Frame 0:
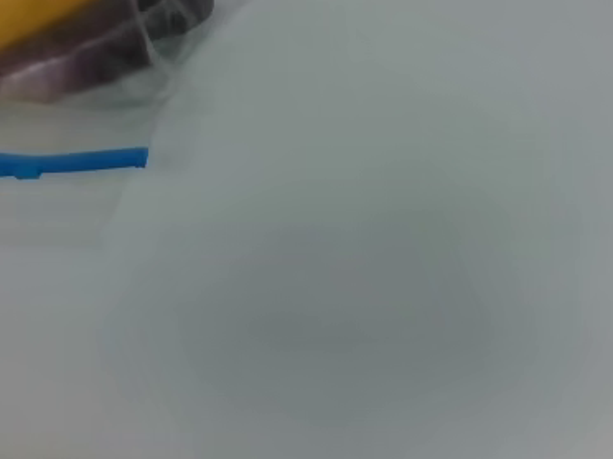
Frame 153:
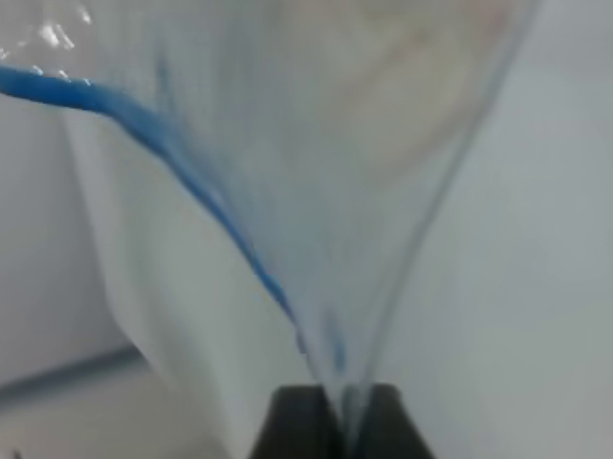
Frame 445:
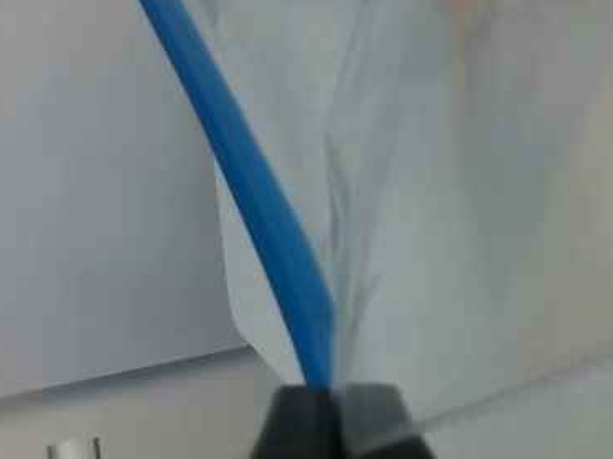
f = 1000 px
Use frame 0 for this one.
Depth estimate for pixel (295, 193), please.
~498 mm
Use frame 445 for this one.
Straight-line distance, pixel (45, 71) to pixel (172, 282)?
~221 mm
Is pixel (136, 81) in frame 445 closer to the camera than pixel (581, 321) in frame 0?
no
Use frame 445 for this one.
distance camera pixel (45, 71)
~784 mm
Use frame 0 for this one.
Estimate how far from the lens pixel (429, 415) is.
~419 mm
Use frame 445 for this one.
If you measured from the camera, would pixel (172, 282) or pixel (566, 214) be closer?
pixel (566, 214)
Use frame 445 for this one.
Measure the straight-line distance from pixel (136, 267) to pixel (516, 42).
~562 mm
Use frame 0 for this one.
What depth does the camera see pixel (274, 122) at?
~529 mm
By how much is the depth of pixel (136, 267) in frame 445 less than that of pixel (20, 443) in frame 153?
566 mm
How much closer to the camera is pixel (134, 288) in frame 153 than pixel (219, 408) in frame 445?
728 mm
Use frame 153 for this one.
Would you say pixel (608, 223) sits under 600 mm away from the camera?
yes
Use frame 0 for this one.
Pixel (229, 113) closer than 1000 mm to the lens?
yes
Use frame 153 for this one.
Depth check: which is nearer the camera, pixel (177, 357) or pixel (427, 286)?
pixel (427, 286)
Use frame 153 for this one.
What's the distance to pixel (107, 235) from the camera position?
~783 mm
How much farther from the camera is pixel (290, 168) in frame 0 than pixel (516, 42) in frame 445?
133 mm
